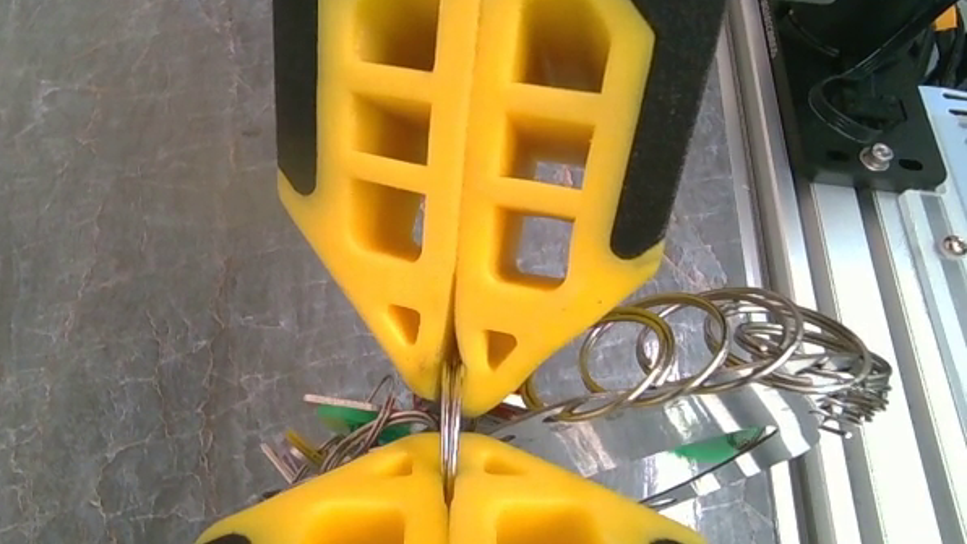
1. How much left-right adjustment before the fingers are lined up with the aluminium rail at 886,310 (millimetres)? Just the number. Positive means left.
-189
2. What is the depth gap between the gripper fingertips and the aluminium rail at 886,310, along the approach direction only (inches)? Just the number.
6.5
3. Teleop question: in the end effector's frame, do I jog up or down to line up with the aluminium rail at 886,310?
down
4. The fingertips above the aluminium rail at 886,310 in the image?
no
